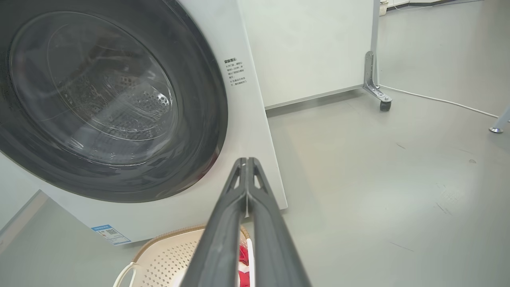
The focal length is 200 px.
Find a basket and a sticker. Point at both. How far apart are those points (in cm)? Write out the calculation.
Basket: at (158, 265), depth ≈ 49.2 cm
Sticker: at (234, 66), depth ≈ 35.5 cm
Offset in the image plane ≈ 48.6 cm
Depth offset = 49.2 - 35.5 = 13.7 cm
Straight-line distance = √(offset in the image plane² + depth offset²) = √(48.6² + 13.7²) = 50.5 cm
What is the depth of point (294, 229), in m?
0.575
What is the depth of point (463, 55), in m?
1.098
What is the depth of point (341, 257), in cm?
48.1
